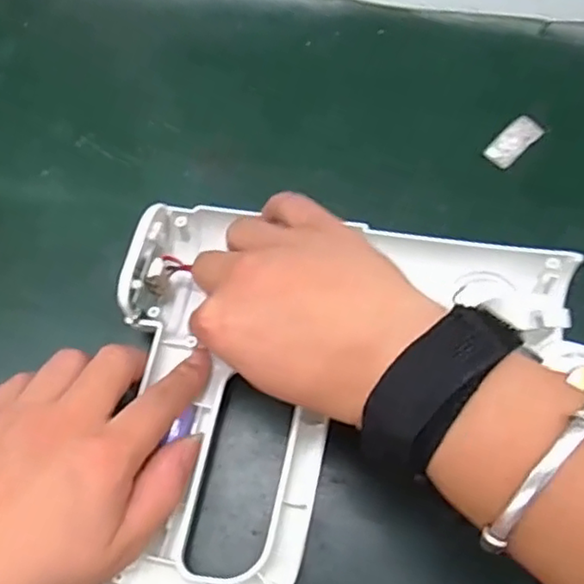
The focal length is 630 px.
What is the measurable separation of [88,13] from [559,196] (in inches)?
12.00

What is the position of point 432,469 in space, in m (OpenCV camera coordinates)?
(0.046, 0.058, 0.207)

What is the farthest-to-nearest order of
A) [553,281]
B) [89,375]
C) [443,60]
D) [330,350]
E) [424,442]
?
[443,60] → [553,281] → [89,375] → [330,350] → [424,442]

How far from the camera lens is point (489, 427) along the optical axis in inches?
7.81

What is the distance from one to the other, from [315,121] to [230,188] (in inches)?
2.64

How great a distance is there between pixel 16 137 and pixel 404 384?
286 millimetres

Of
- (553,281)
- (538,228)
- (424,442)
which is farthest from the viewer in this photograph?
(538,228)

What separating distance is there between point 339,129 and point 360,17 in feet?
0.262

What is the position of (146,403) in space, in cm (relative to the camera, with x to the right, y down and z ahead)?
(-6.0, 4.6, 25.9)

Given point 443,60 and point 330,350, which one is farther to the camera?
point 443,60

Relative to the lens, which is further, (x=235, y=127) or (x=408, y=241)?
(x=235, y=127)

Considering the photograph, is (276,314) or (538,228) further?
(538,228)

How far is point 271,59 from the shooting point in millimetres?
389

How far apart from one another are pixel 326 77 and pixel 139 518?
0.899 ft

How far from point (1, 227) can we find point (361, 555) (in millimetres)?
256

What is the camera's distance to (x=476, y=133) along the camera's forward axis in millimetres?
370

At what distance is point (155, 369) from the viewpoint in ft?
0.950

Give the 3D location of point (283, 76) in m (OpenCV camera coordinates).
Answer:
(-0.005, -0.131, 0.388)

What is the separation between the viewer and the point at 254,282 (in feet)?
0.786

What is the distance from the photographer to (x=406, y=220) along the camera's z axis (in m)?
0.350

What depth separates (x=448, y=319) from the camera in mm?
211

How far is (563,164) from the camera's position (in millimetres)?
363

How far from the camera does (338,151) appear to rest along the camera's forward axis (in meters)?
0.373
